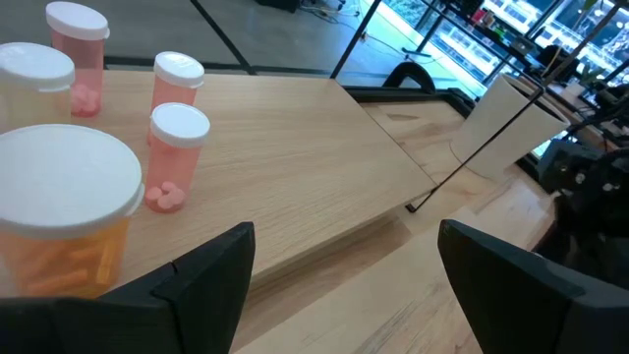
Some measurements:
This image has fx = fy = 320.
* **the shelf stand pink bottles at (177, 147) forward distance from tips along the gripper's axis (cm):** 5
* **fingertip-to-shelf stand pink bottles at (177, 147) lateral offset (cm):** left: 7
